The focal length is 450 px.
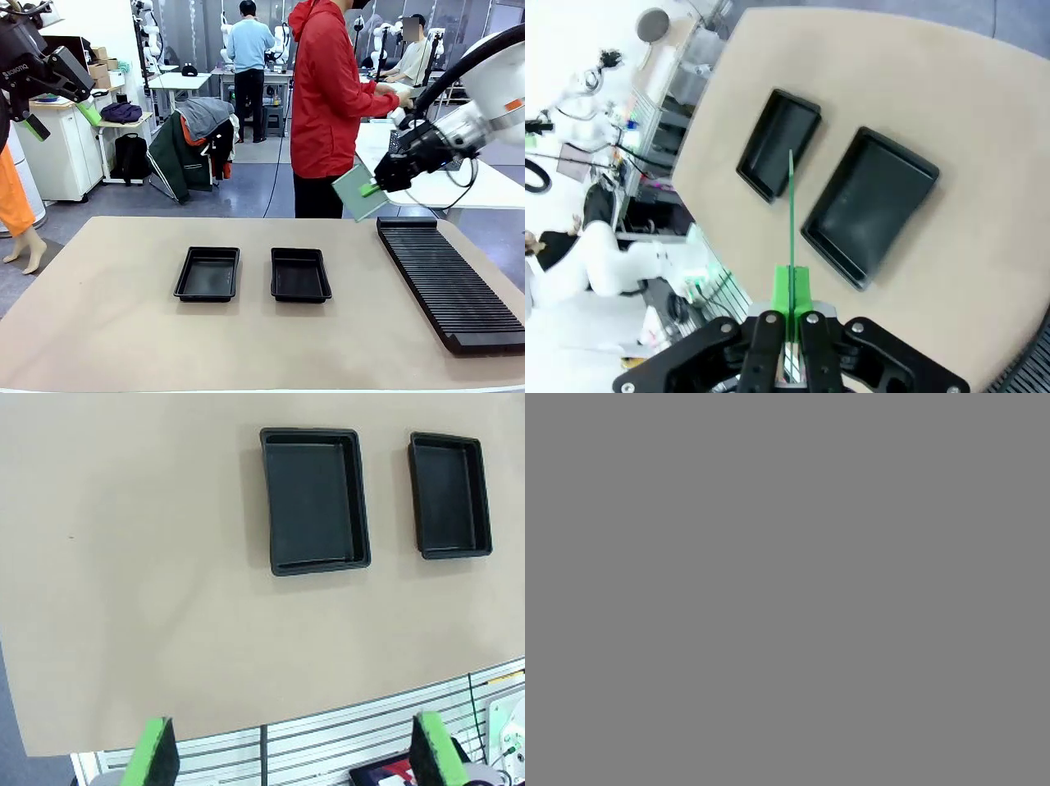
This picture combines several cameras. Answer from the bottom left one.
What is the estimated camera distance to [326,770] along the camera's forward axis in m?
0.763

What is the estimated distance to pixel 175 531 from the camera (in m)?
0.547

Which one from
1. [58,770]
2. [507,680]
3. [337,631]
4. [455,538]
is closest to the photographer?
[337,631]

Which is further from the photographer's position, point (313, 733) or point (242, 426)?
point (313, 733)

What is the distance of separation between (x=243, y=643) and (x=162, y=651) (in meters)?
0.104

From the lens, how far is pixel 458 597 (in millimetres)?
657

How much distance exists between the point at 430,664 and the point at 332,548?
0.802ft

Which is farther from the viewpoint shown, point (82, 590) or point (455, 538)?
point (455, 538)

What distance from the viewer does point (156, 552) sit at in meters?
0.542

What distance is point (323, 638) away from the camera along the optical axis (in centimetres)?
60.2

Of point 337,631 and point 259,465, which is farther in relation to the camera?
point 337,631

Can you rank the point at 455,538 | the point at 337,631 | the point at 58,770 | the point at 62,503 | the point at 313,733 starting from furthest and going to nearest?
the point at 58,770 → the point at 313,733 → the point at 455,538 → the point at 337,631 → the point at 62,503

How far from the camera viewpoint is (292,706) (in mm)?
594

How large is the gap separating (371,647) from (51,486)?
0.487 metres

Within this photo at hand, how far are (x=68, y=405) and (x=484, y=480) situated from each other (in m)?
0.623

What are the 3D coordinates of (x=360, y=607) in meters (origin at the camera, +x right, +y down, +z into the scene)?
(0.138, 0.024, 0.614)

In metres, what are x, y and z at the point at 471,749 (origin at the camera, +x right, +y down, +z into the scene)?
(0.446, 0.349, 0.840)

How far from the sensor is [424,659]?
25.37 inches

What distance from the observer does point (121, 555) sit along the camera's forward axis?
532mm

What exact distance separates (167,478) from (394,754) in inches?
25.49

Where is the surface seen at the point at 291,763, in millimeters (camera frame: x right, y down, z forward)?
(48, 309, 746)

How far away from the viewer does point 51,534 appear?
1.666 feet

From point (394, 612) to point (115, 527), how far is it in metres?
0.405
